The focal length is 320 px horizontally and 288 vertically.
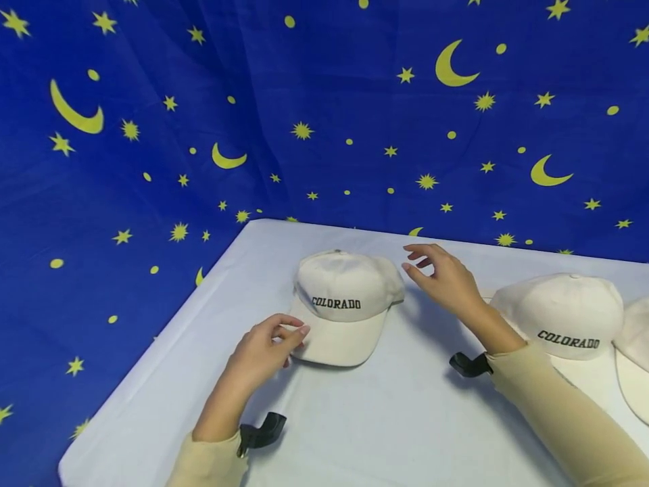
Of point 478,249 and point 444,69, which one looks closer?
point 444,69

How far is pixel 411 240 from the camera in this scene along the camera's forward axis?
718mm

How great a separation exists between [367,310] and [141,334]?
0.39 metres

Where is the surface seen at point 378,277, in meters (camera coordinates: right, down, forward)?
(0.094, 0.065, 0.542)

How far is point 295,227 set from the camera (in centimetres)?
81.2

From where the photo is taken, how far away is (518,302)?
1.606 feet

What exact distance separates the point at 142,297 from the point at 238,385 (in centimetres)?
27.9

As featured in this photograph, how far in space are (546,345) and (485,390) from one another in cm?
12.2

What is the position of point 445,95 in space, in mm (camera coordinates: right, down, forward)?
(198, -270, 503)

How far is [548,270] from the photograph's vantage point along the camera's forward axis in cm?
60.0

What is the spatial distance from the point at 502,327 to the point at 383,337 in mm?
211

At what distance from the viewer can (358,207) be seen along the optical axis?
2.393ft

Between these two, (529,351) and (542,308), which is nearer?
(529,351)

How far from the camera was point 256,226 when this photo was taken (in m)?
0.82

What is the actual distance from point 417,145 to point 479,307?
351 millimetres

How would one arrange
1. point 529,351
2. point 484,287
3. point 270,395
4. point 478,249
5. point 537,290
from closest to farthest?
point 529,351 → point 537,290 → point 270,395 → point 484,287 → point 478,249

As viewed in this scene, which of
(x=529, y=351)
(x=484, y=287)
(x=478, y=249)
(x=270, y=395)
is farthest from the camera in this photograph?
(x=478, y=249)

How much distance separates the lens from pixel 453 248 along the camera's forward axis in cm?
66.7

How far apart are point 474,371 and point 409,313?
0.578 ft

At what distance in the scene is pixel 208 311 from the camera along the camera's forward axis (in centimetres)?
65.0

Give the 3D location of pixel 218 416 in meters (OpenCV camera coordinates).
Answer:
(-0.116, 0.215, 0.376)

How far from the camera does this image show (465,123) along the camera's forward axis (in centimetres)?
52.8

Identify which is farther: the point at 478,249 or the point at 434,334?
the point at 478,249
